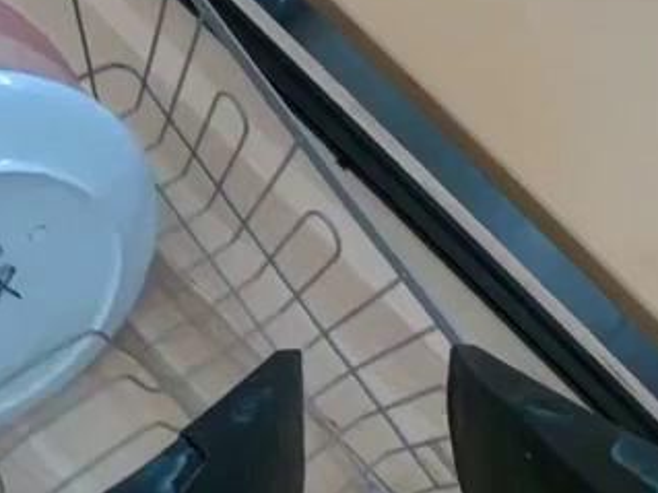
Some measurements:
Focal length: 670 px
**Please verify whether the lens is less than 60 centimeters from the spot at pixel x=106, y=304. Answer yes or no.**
Yes.

